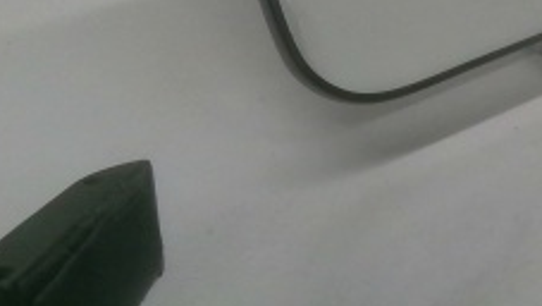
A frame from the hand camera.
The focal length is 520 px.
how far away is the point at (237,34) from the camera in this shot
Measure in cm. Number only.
25.6

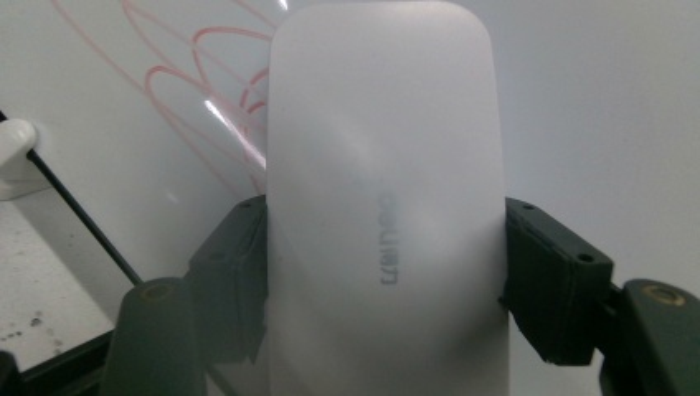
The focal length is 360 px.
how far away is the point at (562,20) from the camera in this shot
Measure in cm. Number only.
12.6

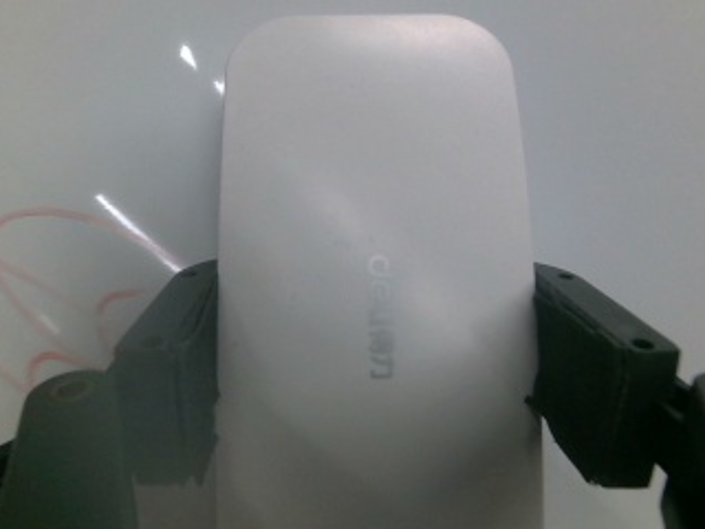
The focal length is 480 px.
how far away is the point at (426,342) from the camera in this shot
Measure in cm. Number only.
8.3

